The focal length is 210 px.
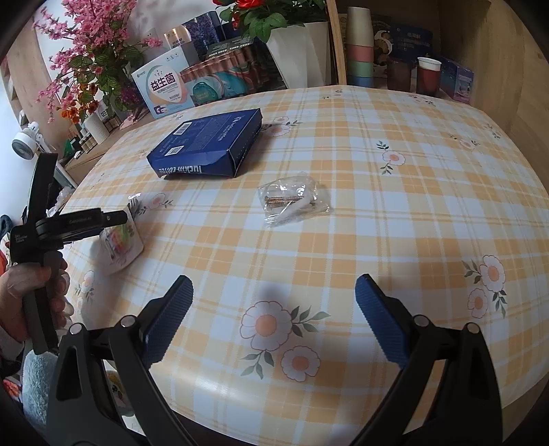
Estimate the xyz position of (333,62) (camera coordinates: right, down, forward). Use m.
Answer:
(0.149, -0.404, 0.420)

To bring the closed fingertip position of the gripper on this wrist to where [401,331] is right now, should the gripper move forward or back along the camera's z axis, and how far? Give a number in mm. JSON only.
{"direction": "back", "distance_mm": 68}

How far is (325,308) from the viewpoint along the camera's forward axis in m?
0.142

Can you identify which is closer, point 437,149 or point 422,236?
point 422,236

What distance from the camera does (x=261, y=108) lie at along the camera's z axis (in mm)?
383

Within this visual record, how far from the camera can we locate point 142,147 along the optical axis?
431 millimetres

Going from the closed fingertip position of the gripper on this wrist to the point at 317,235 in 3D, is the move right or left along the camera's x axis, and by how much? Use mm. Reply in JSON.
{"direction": "right", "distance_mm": 36}

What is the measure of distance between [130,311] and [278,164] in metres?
0.240

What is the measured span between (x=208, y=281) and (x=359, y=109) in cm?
35.1

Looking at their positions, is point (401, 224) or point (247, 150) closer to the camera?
point (401, 224)

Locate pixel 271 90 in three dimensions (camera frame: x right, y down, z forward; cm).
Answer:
(-1.0, -36.9, 52.4)

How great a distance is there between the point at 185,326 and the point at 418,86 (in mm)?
662

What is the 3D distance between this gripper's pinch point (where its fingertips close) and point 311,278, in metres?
0.041

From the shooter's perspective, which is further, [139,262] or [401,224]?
[139,262]

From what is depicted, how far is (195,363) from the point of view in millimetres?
130

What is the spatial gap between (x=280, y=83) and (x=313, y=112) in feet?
1.089

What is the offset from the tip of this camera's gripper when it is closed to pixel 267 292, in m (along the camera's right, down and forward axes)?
(-0.007, 0.020, 0.030)

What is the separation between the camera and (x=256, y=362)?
12.6 centimetres

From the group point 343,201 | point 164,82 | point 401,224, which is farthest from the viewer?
point 164,82

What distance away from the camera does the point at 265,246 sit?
7.32 inches

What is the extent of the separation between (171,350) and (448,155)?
0.392 meters

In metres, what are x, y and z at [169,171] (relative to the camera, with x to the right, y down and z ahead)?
(-0.138, -0.063, 0.247)

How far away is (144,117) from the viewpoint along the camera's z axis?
0.794m

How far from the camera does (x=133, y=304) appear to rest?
17.2 cm

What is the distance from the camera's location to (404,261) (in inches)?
5.81

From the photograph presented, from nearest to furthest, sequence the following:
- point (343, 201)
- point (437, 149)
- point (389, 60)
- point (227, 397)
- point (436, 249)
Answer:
point (227, 397)
point (436, 249)
point (343, 201)
point (437, 149)
point (389, 60)

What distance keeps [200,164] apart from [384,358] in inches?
10.23
